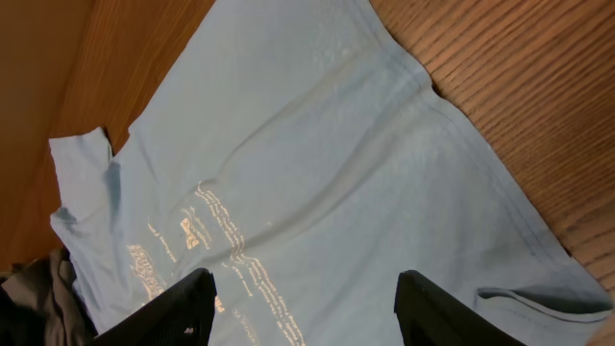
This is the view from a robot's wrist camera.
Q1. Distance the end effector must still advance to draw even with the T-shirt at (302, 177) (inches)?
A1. 7.9 inches.

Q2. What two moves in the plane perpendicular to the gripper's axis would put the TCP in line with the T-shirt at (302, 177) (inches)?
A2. 0.1 inches left and 2.3 inches down.

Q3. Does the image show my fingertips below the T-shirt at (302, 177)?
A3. Yes.

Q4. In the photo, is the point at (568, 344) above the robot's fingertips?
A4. No.

